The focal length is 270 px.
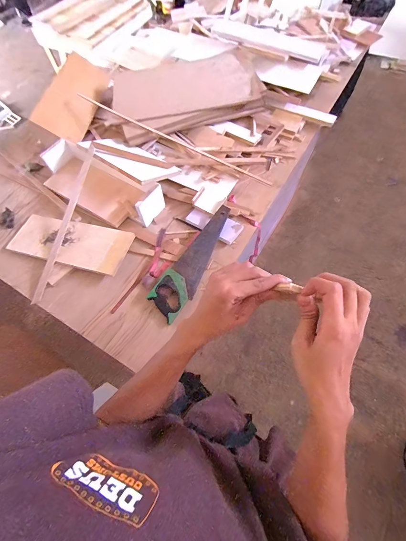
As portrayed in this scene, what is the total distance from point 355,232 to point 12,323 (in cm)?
188.9

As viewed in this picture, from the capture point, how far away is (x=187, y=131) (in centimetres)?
109.8

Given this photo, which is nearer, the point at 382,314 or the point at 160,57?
the point at 160,57

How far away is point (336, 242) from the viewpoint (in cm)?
173.2

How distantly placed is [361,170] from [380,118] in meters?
0.50

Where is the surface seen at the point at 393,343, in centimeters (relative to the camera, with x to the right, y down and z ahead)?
(97.1, 37.3, 135.5)

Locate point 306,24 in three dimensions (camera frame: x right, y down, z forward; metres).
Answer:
(0.532, -1.262, 1.365)

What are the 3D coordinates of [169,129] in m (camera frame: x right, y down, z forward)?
(-0.134, -0.572, 1.076)

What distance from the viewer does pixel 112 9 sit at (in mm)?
1804

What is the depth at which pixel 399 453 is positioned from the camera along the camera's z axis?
3.798 ft

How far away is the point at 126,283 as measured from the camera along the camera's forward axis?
2.843 ft

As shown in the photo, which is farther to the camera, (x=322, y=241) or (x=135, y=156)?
(x=322, y=241)

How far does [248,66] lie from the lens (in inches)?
43.37

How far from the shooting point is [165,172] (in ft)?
3.22

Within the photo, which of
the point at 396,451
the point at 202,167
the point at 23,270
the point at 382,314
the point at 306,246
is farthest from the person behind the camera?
the point at 306,246

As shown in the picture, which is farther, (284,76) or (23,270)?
(284,76)

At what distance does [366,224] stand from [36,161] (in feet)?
6.13

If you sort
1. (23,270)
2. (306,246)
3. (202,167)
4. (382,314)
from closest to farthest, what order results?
(23,270)
(202,167)
(382,314)
(306,246)

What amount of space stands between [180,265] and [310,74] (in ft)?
3.27

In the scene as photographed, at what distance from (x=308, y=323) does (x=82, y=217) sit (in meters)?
0.88

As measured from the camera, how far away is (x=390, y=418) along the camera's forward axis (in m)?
1.24

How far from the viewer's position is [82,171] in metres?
0.94

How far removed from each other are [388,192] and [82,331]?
6.610 ft
